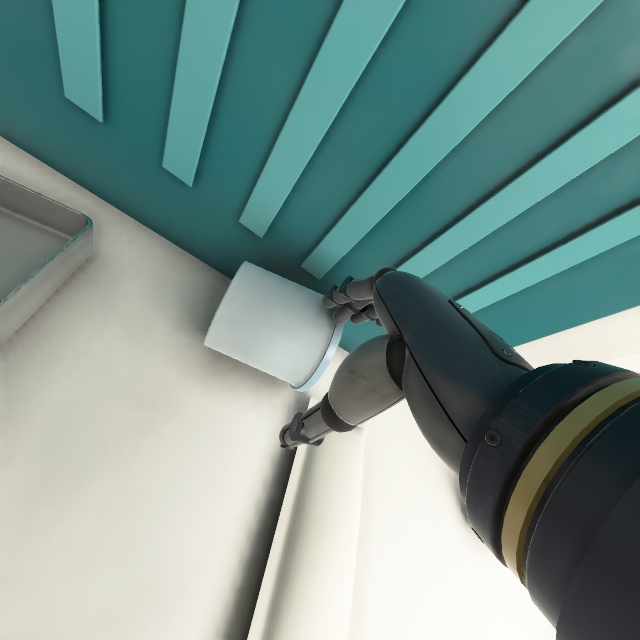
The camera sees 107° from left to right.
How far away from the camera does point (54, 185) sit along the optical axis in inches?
9.56

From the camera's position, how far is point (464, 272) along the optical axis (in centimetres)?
24.4

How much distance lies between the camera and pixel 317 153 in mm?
193

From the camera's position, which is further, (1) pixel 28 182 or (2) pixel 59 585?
(1) pixel 28 182

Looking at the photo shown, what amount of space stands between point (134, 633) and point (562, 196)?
1.383 feet

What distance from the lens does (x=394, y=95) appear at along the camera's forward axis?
0.523ft

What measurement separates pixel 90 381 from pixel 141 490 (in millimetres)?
95

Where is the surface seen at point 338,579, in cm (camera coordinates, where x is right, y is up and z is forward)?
(1.5, -21.0, 19.3)

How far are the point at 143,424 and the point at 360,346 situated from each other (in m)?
0.20

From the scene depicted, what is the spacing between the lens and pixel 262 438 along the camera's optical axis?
24.9cm

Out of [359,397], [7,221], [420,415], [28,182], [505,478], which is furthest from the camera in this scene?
[28,182]

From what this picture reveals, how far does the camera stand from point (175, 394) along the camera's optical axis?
22.2 cm

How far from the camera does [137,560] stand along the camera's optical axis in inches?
6.47

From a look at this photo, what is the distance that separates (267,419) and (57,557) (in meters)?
0.16

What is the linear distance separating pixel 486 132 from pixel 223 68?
0.19 metres

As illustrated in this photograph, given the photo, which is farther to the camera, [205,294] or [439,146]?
[205,294]

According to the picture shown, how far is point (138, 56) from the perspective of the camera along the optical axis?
17.1 cm

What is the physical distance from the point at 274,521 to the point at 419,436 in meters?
0.27

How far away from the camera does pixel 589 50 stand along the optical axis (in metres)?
0.13

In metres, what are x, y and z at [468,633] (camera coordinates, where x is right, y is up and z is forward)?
(0.177, -0.375, 0.284)

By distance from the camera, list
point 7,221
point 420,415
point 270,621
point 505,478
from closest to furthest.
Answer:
point 505,478, point 420,415, point 270,621, point 7,221

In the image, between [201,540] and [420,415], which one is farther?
[201,540]

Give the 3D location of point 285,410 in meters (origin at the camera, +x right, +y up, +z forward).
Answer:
(-0.040, -0.106, 0.278)
